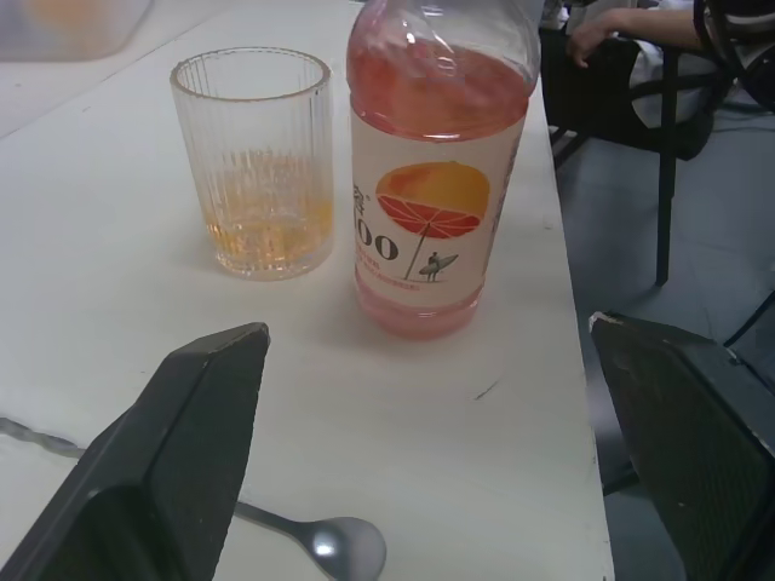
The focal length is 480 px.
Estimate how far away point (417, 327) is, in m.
0.225
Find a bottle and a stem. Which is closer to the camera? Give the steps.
Bottle: pixel (442, 72), depth ≈ 15.3 cm
Stem: pixel (429, 223), depth ≈ 18.0 cm
Comparison: 15.3 < 18.0
Answer: bottle
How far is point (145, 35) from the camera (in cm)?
52.9
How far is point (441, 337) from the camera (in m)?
0.232
